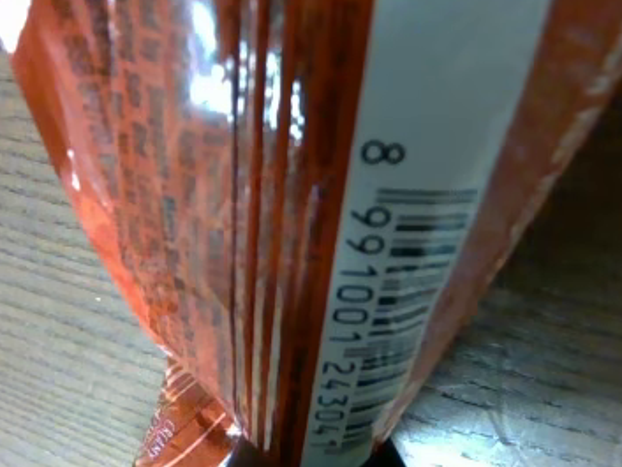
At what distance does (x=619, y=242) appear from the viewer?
0.067m

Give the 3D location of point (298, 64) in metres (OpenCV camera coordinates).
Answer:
(-0.001, -0.015, 0.050)

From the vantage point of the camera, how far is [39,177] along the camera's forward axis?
3.88 inches

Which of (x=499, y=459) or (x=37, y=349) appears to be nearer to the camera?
(x=499, y=459)

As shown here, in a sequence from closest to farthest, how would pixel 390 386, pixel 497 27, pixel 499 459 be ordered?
pixel 497 27, pixel 390 386, pixel 499 459

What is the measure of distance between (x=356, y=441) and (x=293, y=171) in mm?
38

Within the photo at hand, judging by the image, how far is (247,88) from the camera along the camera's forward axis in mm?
53

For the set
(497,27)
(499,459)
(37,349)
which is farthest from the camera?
(37,349)

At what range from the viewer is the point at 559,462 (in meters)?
0.086

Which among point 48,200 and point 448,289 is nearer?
point 448,289

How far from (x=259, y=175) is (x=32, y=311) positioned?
87 millimetres

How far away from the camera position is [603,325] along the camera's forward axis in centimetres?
7.3

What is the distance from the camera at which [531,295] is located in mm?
75

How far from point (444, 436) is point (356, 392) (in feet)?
0.108

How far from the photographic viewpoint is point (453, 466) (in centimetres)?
9.6

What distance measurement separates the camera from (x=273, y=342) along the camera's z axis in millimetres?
65

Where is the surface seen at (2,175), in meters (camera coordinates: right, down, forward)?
(-0.056, -0.011, 0.102)

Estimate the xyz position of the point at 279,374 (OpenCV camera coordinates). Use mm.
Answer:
(-4, 17, 67)

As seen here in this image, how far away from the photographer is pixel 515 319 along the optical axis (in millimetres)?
77

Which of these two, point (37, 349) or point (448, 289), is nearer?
point (448, 289)
